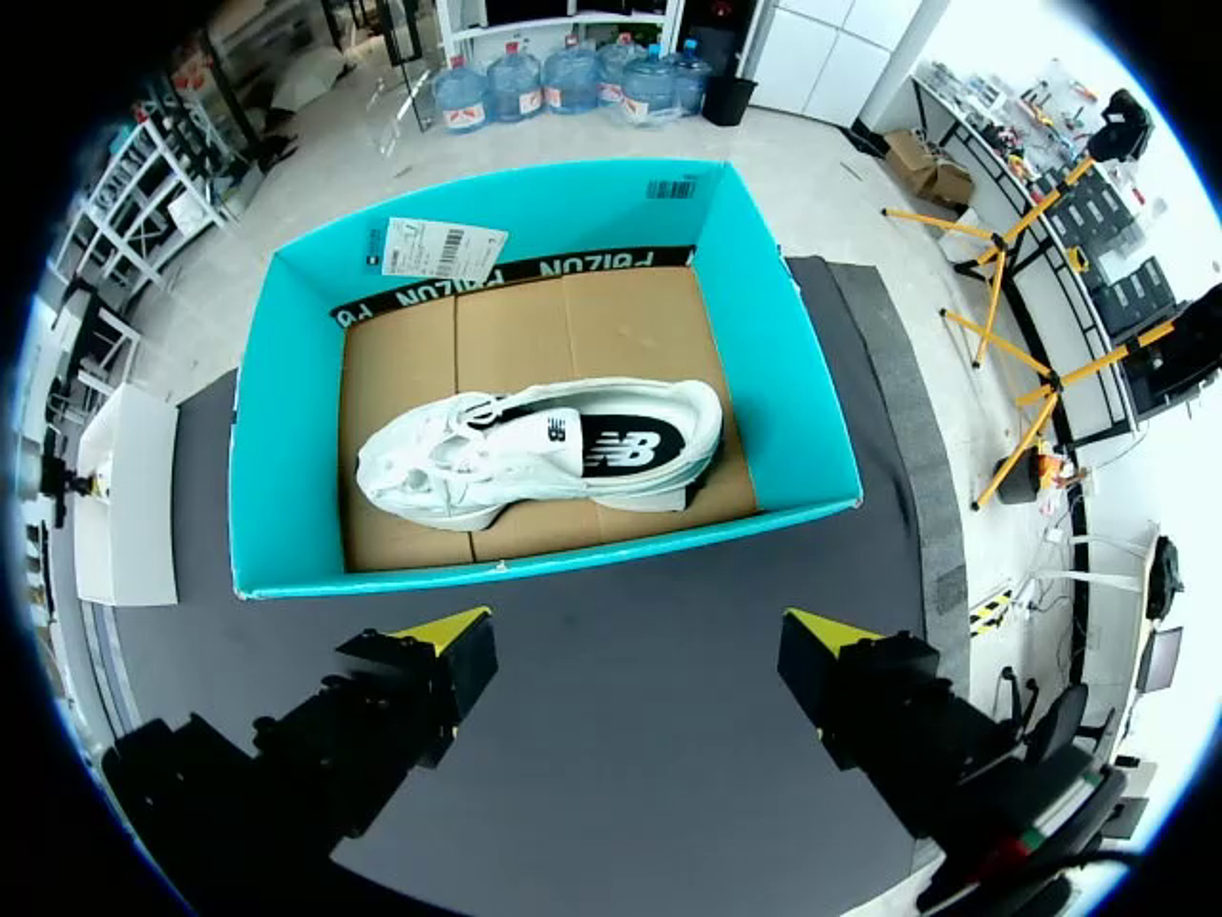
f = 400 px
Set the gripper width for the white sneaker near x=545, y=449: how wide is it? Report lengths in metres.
approximately 0.077 m
